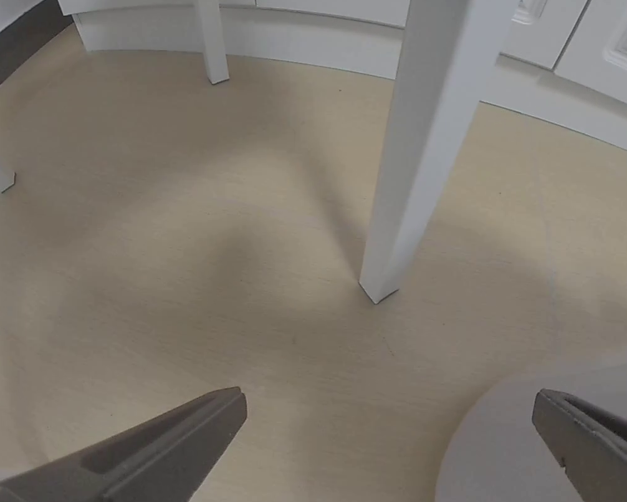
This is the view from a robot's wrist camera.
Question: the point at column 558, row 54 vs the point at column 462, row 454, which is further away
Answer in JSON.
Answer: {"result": "point at column 558, row 54"}

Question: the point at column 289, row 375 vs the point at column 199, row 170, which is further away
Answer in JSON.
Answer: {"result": "point at column 199, row 170"}

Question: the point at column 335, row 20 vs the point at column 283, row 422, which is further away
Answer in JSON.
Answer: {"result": "point at column 335, row 20"}

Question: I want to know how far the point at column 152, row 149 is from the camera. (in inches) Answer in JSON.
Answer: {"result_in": 14.3}

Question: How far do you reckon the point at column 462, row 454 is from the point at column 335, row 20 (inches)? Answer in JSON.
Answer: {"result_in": 19.5}

